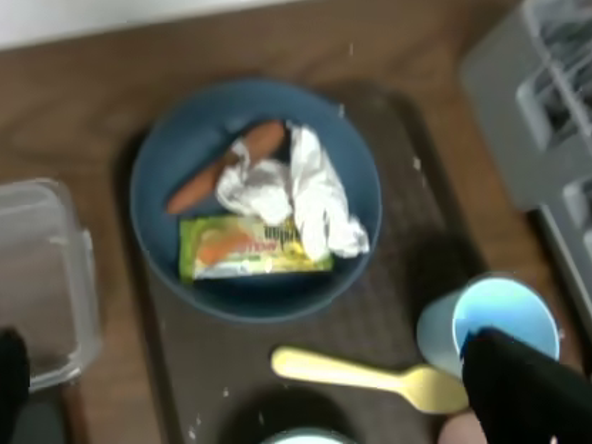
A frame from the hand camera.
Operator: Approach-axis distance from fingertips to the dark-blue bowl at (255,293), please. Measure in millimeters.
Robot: about 239 millimeters
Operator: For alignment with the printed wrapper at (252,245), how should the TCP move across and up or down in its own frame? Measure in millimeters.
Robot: right by 7 millimeters, then down by 137 millimeters
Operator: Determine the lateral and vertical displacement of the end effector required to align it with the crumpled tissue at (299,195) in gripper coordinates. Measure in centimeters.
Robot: right by 4.4 centimeters, then down by 9.4 centimeters
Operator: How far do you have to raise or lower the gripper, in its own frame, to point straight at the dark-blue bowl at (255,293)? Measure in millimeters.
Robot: down by 178 millimeters
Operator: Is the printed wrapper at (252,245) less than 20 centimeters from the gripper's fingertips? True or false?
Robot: false
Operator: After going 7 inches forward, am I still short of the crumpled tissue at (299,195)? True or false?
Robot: true
